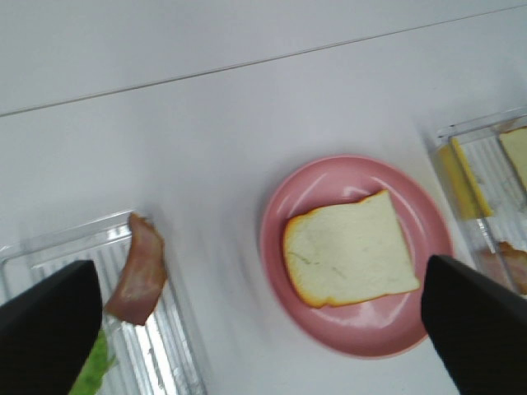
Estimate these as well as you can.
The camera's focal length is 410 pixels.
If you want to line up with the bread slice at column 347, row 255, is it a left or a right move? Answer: right
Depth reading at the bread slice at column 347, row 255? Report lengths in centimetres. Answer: approx. 42.0 cm
